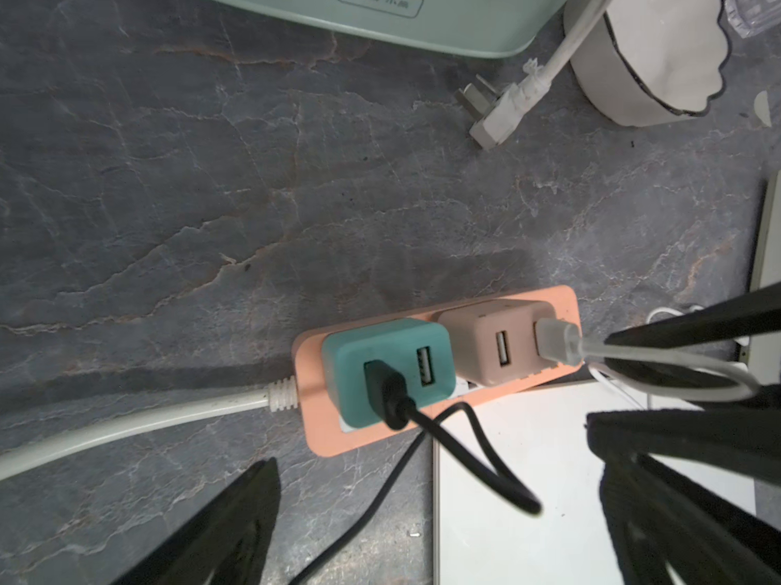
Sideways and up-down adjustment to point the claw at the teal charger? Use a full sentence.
The sideways and vertical offset from the gripper's axis to the teal charger is 1.0 centimeters left and 1.8 centimeters up.
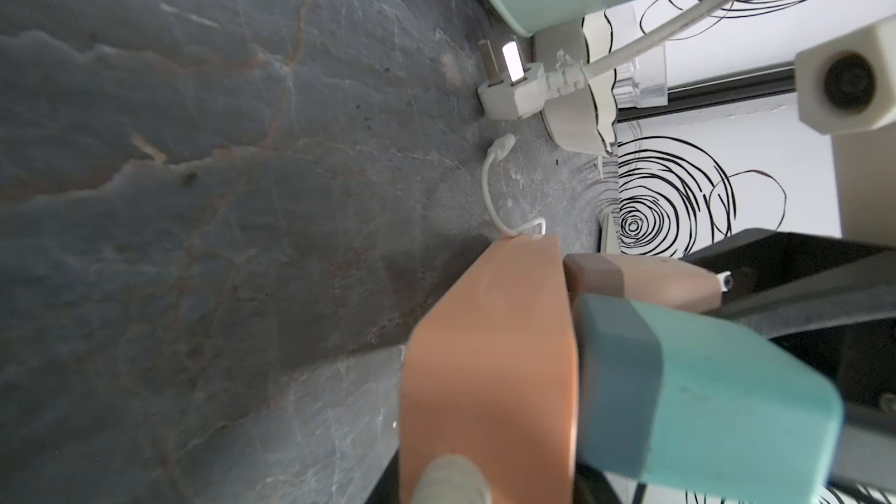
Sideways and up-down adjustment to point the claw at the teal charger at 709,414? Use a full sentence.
The sideways and vertical offset from the gripper's axis to the teal charger at 709,414 is 4.1 centimeters right and 3.0 centimeters up.
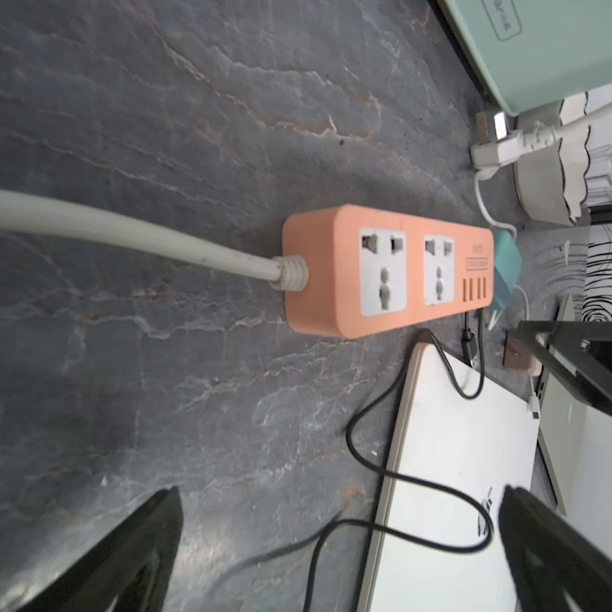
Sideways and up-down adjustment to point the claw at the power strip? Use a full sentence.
The sideways and vertical offset from the gripper's axis to the power strip is 2.7 centimeters right and 3.3 centimeters up.
